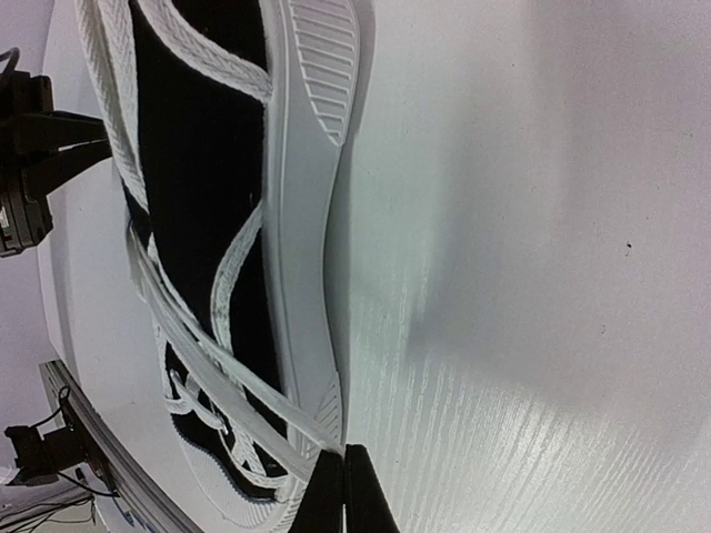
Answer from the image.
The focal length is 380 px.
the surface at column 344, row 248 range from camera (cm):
13.9
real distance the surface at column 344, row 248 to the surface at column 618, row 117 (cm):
10.1
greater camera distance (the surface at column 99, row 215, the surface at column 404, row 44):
surface at column 99, row 215
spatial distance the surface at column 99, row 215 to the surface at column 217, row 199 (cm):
27.0
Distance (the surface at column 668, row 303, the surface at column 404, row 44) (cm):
11.4
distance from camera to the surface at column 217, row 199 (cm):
9.1
